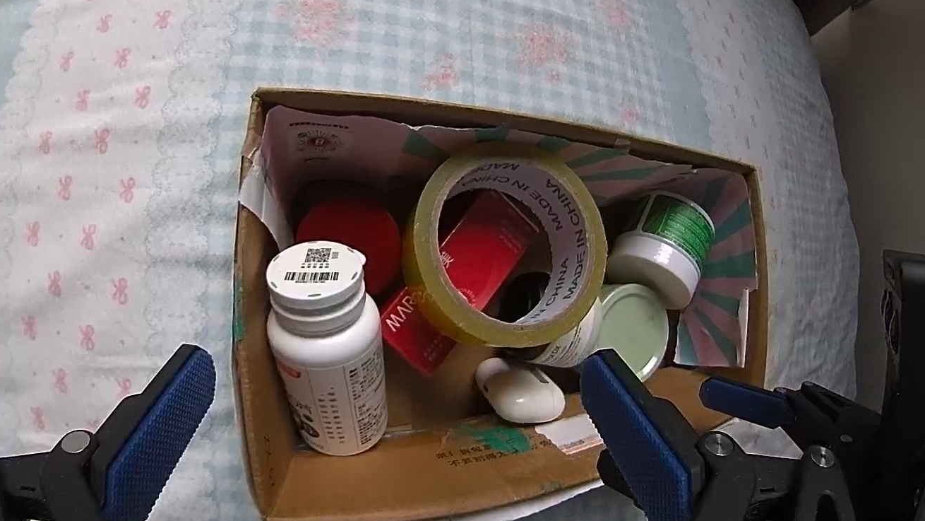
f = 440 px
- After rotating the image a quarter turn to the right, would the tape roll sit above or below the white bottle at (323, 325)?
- below
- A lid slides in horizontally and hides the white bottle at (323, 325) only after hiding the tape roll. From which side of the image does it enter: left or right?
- right
